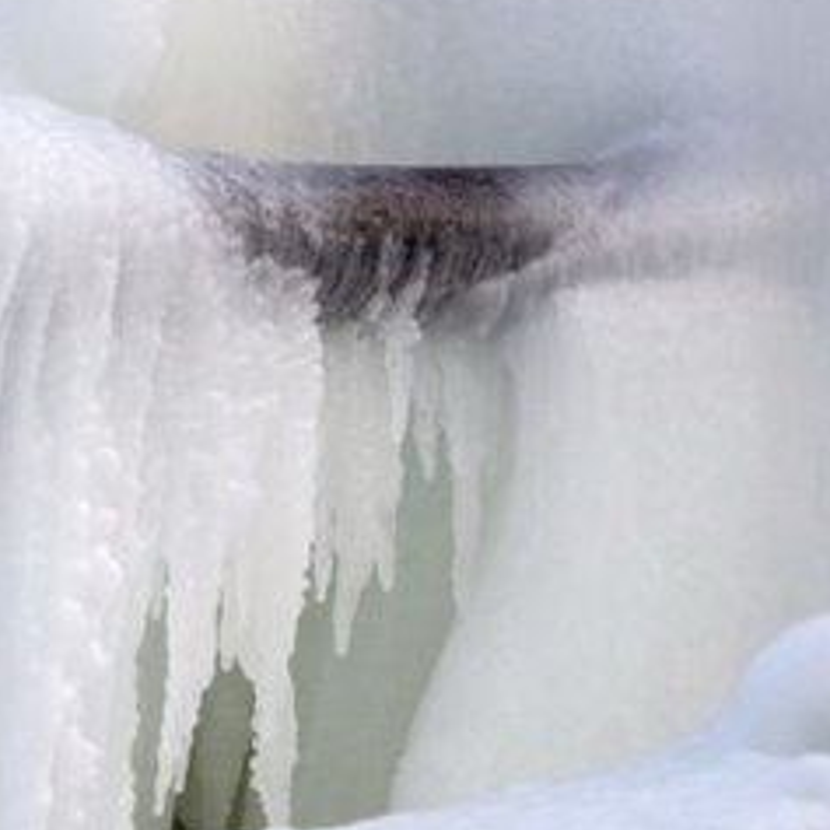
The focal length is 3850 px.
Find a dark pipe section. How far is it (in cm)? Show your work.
Pixel: (400, 222)
Endpoints: (215, 211), (604, 204)
Apparent size = √((604 − 215)² + (211 − 204)²) = 389 px
Actual size ≈ 33.2 cm
Depth = focal length × actual size / apparent size = 3850 × 33.2 / 389 = 328.6 cm
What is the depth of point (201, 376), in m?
3.160
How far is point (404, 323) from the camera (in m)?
3.378
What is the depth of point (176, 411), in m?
3.160
